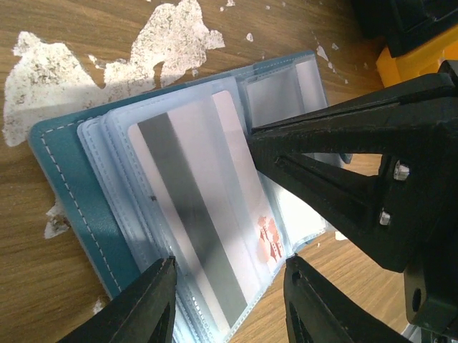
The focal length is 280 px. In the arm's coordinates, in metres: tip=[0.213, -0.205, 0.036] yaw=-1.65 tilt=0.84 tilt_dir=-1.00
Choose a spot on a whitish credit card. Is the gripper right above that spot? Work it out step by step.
Whitish credit card: at (207, 193)
Going straight down, the gripper lands at: (205, 266)
Gap right in the picture ≈ 0.002 m
Gap up in the picture ≈ 0.028 m
Picture right, in the arm's axes = (cos(yaw), sin(yaw)) = (cos(-1.65), sin(-1.65)) = (-0.079, -0.997)
Picture up, in the arm's axes = (-sin(yaw), cos(yaw)) = (0.997, -0.079)
Move = gap right × picture right + gap up × picture up = 0.002 × (-0.079, -0.997) + 0.028 × (0.997, -0.079) = (0.028, -0.004) m
Goal = tip + move = (0.213, -0.205) + (0.028, -0.004) = (0.241, -0.209) m
Length of the move = √(0.028² + (-0.004)²) = 0.028 m
Lined up (within 0.02 m)? 0.028 ≥ 0.02, so no
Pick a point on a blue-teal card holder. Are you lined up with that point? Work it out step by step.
Blue-teal card holder: at (61, 179)
Going straight down, the gripper lands at: (205, 266)
Gap right in the picture ≈ -0.046 m
Gap up in the picture ≈ 0.033 m
Picture right, in the arm's axes = (cos(yaw), sin(yaw)) = (cos(-1.65), sin(-1.65)) = (-0.079, -0.997)
Picture up, in the arm's axes = (-sin(yaw), cos(yaw)) = (0.997, -0.079)
Move = gap right × picture right + gap up × picture up = -0.046 × (-0.079, -0.997) + 0.033 × (0.997, -0.079) = (0.037, 0.043) m
Goal = tip + move = (0.213, -0.205) + (0.037, 0.043) = (0.250, -0.162) m
Length of the move = √(0.037² + 0.043²) = 0.057 m
Lined up (within 0.02 m)? 0.057 ≥ 0.02, so no
